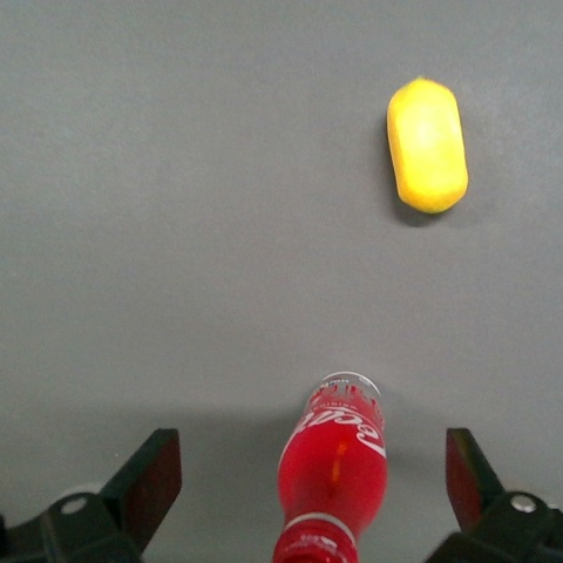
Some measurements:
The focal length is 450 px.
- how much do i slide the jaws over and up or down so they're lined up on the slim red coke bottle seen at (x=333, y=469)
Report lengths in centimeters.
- right 0.8 cm, down 2.7 cm
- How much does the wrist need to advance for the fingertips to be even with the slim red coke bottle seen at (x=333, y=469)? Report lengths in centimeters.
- 2.7 cm
